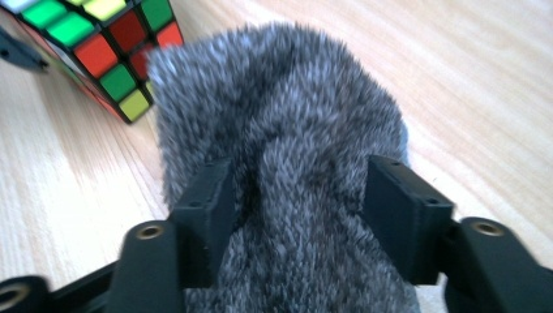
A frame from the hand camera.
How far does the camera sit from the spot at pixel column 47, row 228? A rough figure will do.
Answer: 14 cm.
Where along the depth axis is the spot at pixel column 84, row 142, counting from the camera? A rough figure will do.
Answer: 16 cm.
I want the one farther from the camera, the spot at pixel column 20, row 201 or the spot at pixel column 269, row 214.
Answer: The spot at pixel column 20, row 201.
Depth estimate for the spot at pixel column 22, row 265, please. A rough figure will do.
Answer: 13 cm.
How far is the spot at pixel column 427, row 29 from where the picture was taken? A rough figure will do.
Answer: 20 cm.
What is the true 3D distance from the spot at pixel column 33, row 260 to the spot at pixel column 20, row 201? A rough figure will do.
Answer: 3 cm.
